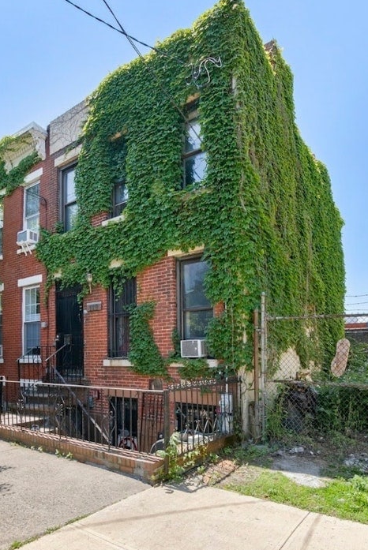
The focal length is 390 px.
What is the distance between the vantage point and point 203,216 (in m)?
6.96

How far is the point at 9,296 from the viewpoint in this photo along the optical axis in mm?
11493

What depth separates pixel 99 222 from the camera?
9133 mm

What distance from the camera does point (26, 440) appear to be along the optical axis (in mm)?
6563

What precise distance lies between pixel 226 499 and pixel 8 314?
935cm

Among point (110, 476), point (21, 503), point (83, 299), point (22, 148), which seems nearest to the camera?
point (21, 503)

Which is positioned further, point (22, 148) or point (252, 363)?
point (22, 148)

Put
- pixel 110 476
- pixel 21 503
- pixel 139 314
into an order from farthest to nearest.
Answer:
pixel 139 314 → pixel 110 476 → pixel 21 503

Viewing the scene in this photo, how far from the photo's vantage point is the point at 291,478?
4669 millimetres

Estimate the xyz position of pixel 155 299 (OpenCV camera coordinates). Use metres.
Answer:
(-0.55, 0.49, 7.65)

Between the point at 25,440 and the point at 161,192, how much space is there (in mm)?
5109

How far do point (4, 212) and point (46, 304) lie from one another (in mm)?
3987

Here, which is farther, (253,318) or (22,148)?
(22,148)

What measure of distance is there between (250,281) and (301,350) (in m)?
2.78

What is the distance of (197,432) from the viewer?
5574 mm

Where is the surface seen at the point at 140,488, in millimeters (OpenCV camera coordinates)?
(-496, 2470, 4421)

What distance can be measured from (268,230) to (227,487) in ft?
14.1

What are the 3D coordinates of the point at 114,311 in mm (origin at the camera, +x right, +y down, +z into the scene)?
(-1564, 818, 8689)

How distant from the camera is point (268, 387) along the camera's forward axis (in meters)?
6.74

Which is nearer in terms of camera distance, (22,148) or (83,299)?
(83,299)

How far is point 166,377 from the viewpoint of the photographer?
7222 mm

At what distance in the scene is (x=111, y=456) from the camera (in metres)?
5.12

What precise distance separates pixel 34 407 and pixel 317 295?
24.0ft
